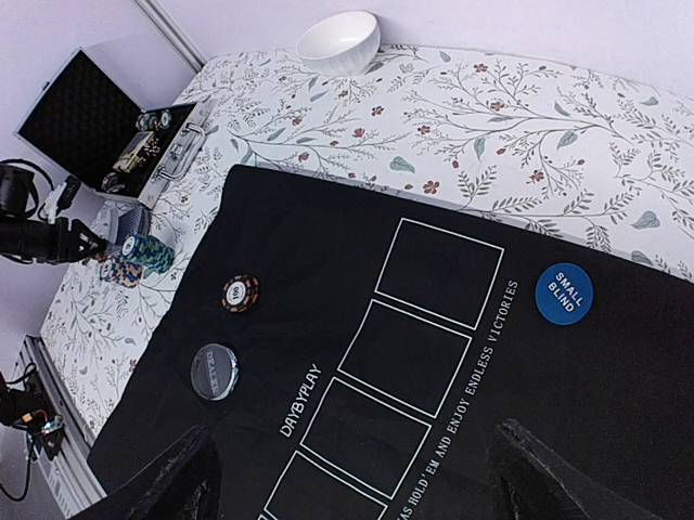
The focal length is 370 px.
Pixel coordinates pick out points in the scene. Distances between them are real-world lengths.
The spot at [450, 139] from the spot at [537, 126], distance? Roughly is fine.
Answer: Roughly 10 cm.
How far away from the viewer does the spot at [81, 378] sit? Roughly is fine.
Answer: Estimated at 45 cm.
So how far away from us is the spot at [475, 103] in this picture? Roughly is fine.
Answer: Depth: 38 cm.
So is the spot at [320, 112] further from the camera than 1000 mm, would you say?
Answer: no
